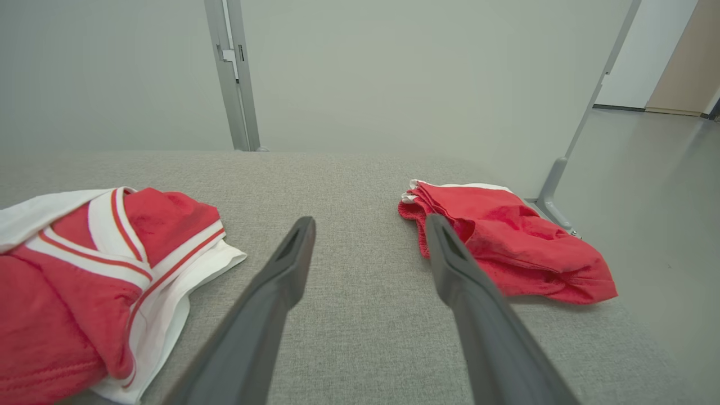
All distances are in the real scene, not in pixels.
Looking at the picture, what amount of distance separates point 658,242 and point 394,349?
4.972ft

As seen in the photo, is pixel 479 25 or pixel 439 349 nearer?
pixel 439 349

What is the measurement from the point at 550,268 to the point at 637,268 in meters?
1.140

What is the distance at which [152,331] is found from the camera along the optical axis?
0.626ft

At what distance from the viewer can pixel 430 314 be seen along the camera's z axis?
22.6 cm

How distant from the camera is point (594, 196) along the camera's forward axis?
1.363 metres

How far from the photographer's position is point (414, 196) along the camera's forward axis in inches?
12.19

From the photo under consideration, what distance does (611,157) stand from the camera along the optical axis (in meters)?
1.839

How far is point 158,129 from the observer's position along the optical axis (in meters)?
0.746

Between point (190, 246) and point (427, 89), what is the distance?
698 millimetres

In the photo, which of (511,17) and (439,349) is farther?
(511,17)

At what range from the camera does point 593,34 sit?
696 millimetres

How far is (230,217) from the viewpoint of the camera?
0.303 meters

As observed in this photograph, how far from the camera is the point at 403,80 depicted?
0.732 m

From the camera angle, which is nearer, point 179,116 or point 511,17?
point 511,17

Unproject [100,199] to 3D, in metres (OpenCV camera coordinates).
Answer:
(-0.206, -0.003, 0.214)

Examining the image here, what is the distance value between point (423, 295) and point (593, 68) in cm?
89.8

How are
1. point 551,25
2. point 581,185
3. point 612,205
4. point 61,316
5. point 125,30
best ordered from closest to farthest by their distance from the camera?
1. point 61,316
2. point 125,30
3. point 551,25
4. point 612,205
5. point 581,185

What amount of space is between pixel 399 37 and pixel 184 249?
676mm

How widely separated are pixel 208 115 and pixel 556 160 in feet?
3.481

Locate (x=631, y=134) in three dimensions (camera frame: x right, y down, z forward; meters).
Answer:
(2.286, -0.579, 2.251)

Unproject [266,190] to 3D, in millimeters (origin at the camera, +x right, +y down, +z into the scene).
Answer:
(-118, -16, 355)

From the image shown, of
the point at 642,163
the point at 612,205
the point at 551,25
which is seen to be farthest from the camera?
the point at 642,163
